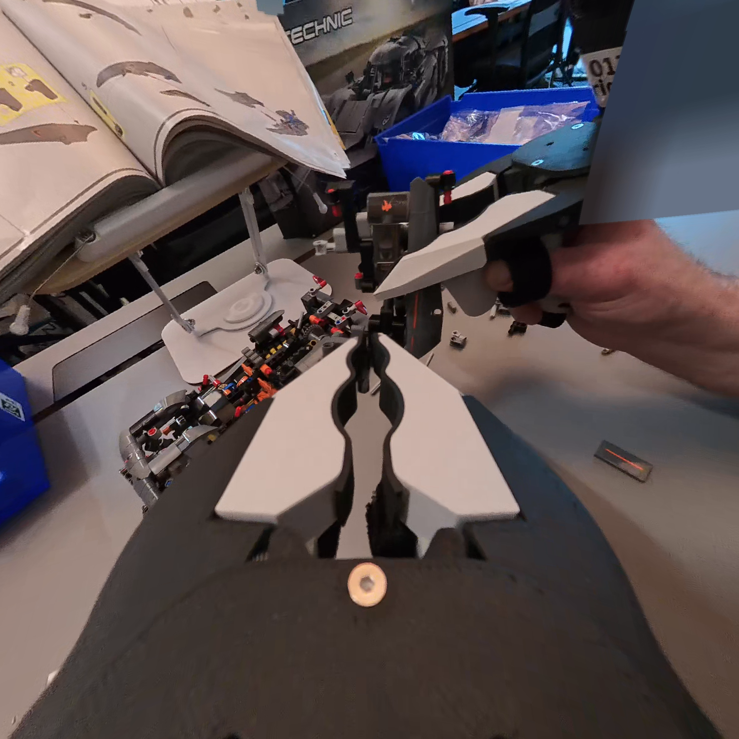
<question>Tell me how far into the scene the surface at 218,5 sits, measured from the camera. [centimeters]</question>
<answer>35 cm</answer>
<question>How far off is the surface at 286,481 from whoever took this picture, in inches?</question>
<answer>3 in</answer>
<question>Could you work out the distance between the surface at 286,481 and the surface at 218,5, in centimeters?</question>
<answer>54 cm</answer>
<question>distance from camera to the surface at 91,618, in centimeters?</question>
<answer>5 cm</answer>
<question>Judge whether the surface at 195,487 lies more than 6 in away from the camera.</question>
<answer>no</answer>
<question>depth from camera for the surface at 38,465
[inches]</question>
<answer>13 in</answer>
